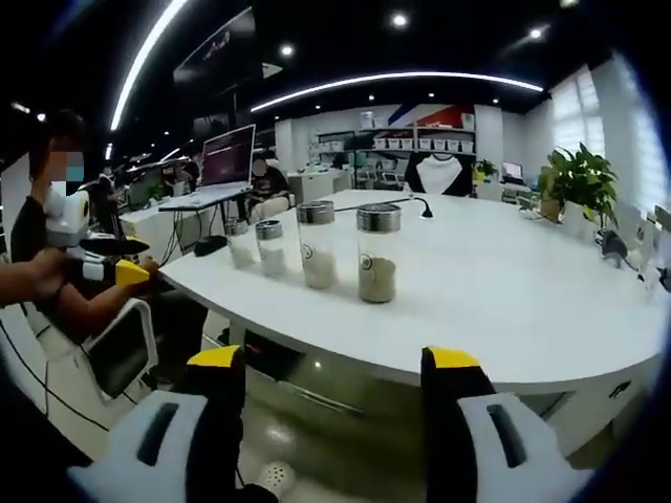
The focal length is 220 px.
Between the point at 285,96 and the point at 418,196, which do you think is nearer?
the point at 418,196

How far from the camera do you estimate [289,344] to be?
0.777 feet

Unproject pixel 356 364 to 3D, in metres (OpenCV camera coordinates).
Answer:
(0.024, 0.115, 0.199)

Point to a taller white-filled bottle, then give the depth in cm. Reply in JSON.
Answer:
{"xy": [317, 243], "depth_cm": 30.0}

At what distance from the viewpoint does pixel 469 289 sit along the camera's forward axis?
28.4cm

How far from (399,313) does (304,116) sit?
259.26 inches

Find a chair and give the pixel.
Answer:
[121, 346]

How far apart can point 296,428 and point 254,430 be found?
18.7 centimetres

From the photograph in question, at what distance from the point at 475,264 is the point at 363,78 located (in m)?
4.273

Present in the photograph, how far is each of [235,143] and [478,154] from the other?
5.075 metres

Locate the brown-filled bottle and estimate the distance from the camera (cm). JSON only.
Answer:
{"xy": [377, 252], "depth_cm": 25.8}

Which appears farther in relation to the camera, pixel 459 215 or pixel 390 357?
pixel 459 215

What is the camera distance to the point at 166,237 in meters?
1.586

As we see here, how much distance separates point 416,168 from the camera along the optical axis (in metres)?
1.323

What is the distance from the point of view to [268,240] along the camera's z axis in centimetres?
34.4

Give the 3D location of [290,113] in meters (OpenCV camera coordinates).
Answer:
(-1.216, -3.955, 5.413)

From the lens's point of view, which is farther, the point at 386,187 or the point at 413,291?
the point at 386,187

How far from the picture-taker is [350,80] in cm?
323.9

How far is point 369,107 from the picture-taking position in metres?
4.760

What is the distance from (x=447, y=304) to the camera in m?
0.261
